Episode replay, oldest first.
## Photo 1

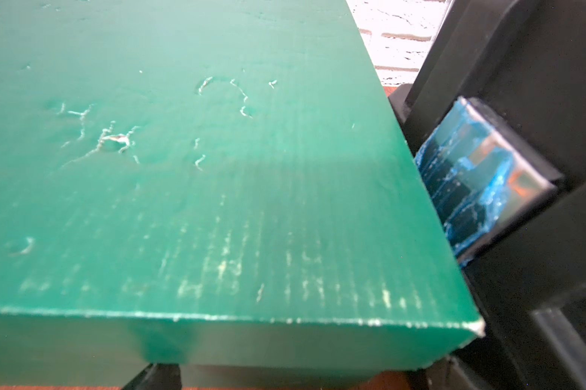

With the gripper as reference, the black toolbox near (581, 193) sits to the right.
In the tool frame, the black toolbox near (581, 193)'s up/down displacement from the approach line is 6.4 cm up.
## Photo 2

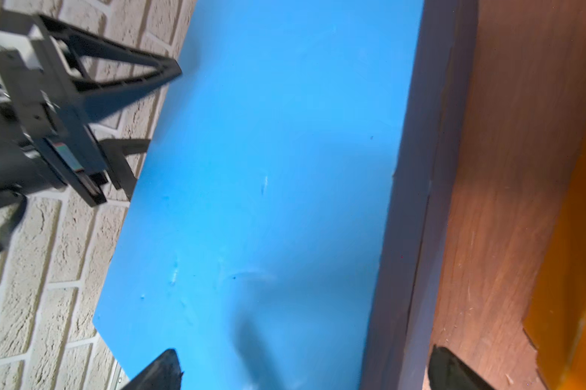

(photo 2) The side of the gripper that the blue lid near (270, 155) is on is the left.
